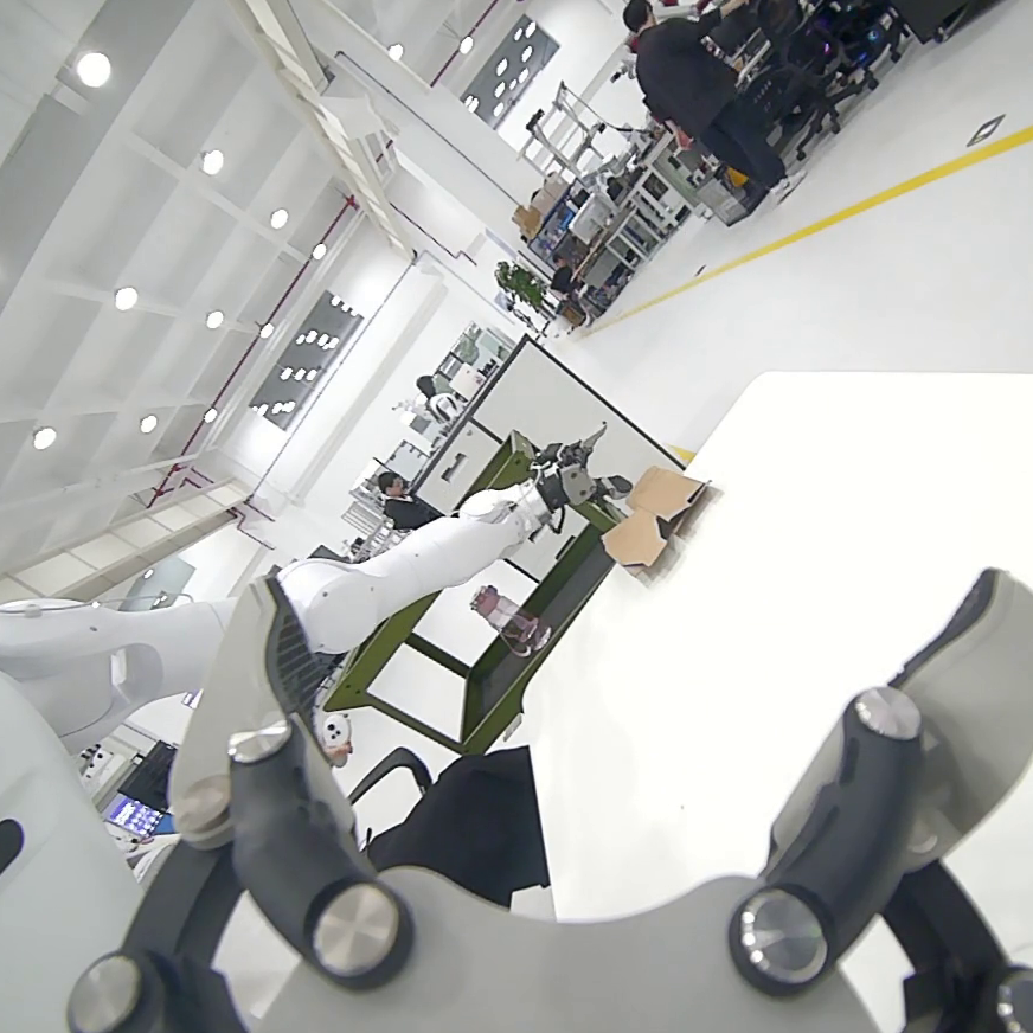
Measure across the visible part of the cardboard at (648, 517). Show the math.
Real span ~ 14.6 cm
Edge pixels: (618, 563), (679, 473)
Span in pixels = sqrt((679 - 618)**2 + (563 - 473)**2) = 109 px
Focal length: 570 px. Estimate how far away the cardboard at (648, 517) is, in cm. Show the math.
Distance from the camera = focal length * real span / span in pixels = 570 * 14.6 / 109 = 76.3 cm
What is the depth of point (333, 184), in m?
6.472
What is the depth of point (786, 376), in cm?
73.7
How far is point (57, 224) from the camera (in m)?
3.842
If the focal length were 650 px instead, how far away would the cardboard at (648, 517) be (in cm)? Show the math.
Distance from the camera = focal length * real span / span in pixels = 650 * 14.6 / 109 = 87.1 cm
